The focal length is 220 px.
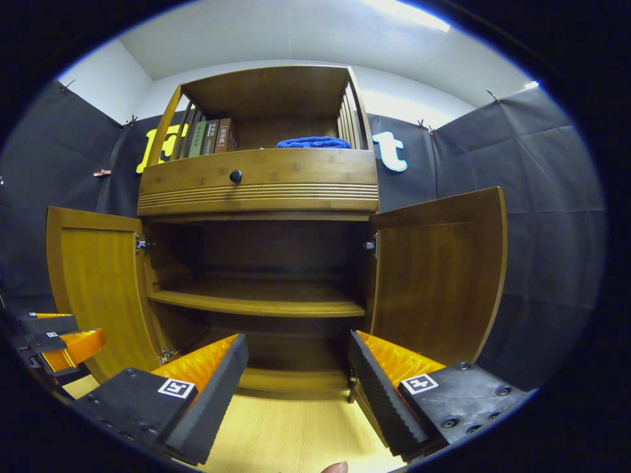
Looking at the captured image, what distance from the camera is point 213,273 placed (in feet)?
2.479

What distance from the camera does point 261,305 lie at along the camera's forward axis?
1.553 ft

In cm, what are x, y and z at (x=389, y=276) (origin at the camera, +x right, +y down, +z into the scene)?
(13.4, 8.0, 35.7)

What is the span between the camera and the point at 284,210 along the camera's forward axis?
1.358 ft

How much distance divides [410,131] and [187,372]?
1.565m

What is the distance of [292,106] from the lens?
2.400ft

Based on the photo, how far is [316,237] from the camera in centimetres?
81.8

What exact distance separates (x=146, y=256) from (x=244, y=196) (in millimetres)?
335

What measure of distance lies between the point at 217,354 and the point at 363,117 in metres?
0.588

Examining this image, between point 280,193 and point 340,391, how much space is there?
2.239ft

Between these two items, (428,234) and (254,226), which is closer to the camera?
(428,234)

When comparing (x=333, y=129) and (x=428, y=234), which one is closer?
(x=428, y=234)

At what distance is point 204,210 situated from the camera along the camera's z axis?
0.392 metres

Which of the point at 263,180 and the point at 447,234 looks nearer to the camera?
the point at 447,234

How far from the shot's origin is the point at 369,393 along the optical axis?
0.082 metres

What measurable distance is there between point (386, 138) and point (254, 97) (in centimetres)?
80.6

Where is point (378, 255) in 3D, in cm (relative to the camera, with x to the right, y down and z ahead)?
(12.5, 4.2, 39.9)

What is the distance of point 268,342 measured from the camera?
2.412 feet

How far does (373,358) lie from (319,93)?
89.0 cm

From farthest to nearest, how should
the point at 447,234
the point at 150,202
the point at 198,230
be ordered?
1. the point at 198,230
2. the point at 150,202
3. the point at 447,234

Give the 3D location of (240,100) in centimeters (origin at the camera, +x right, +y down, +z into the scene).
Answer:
(-27.3, -61.0, 62.0)

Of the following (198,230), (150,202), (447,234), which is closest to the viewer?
(447,234)

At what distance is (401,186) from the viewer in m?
1.084
